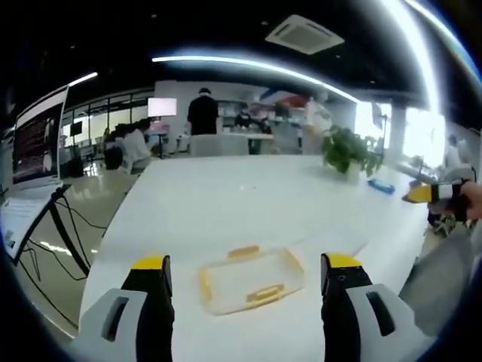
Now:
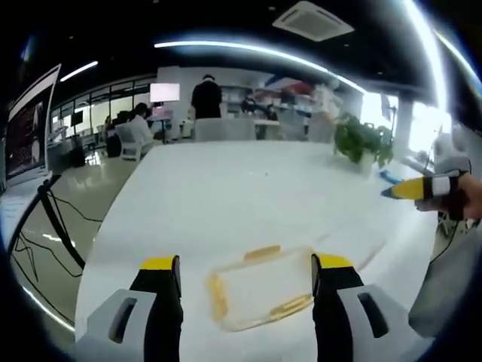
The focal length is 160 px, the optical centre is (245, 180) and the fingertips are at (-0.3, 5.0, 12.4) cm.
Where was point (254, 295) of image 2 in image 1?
[235, 285]
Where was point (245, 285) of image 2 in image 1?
[228, 277]
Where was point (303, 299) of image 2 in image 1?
[275, 289]
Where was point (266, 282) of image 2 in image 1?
[247, 275]
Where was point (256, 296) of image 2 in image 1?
[237, 286]
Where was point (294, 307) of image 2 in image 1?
[269, 295]
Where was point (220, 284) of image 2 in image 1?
[206, 276]
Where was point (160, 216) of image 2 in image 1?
[158, 223]
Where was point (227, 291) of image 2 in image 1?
[213, 282]
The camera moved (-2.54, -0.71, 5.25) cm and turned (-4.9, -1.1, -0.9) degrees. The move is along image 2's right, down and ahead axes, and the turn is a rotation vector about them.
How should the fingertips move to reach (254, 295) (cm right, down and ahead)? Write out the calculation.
Same point in image 1: (235, 285)
Lens distortion: too large to triangulate
Depth ≈ 17.7 cm
Right of the camera ≈ 1.2 cm
Down from the camera ≈ 15.6 cm
From the fingertips = (right, down, depth) − fingertips = (1.2, 15.6, 17.7) − (-0.3, 5.0, 12.4) = (1.5, 10.6, 5.3) cm
Between the fingers? no
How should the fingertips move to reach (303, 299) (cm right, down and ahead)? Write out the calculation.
Same point in image 1: (275, 289)
Lens distortion: too large to triangulate
Depth ≈ 14.6 cm
Right of the camera ≈ 7.1 cm
Down from the camera ≈ 14.6 cm
From the fingertips = (right, down, depth) − fingertips = (7.1, 14.6, 14.6) − (-0.3, 5.0, 12.4) = (7.4, 9.6, 2.2) cm
Between the fingers? no
